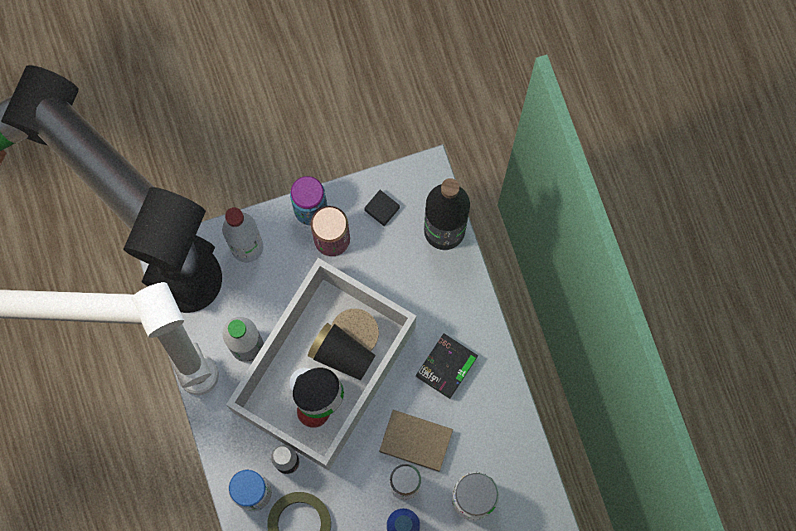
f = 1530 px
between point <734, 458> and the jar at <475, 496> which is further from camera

point <734, 458>

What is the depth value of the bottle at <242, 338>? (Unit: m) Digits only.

2.60

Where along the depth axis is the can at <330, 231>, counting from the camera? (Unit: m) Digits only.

2.68

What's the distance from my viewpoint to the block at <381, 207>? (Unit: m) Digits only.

2.79

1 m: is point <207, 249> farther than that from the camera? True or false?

true

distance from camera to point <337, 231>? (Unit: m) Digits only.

2.68

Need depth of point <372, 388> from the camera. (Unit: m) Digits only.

2.63

